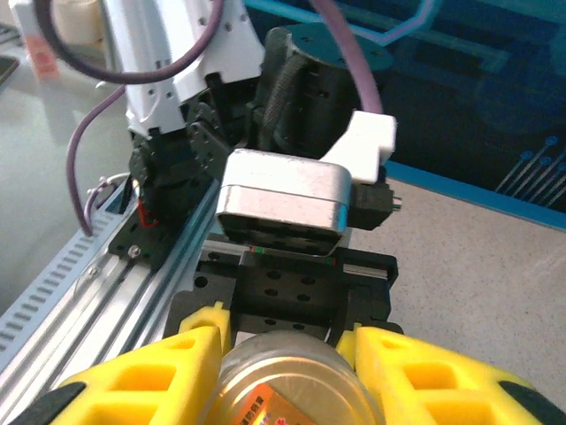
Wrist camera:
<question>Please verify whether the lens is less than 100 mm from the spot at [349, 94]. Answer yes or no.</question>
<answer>no</answer>
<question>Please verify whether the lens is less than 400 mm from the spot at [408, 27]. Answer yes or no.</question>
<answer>no</answer>
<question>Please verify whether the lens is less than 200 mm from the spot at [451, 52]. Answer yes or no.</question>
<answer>no</answer>
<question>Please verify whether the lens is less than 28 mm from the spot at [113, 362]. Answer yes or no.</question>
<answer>no</answer>
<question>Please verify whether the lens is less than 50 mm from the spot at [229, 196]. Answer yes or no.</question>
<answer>no</answer>
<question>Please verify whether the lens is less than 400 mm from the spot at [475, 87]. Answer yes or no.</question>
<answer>no</answer>
